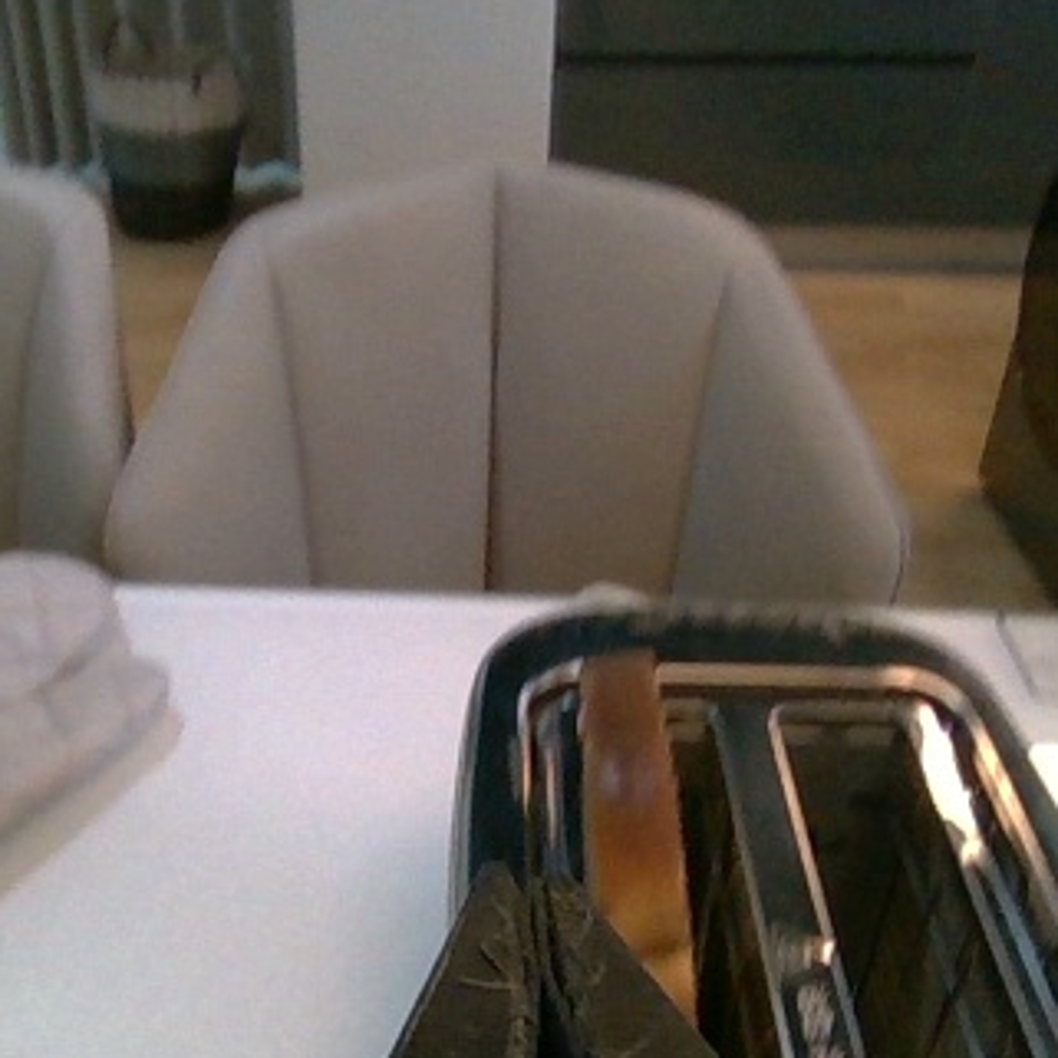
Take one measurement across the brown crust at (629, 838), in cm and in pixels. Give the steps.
Real size ≈ 2.0 cm
Endpoints: (588, 842), (680, 835)
Size in the image = √((680 - 588)² + (842 - 835)²) = 92 px
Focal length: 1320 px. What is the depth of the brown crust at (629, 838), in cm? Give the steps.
Distance = focal length · real size / size in the image = 1320 · 2.0 / 92 = 28.7 cm
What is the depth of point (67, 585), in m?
0.713
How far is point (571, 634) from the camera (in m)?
0.397
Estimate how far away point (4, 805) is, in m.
0.574
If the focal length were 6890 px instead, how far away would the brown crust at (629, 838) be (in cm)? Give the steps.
Distance = focal length · real size / size in the image = 6890 · 2.0 / 92 = 149.8 cm
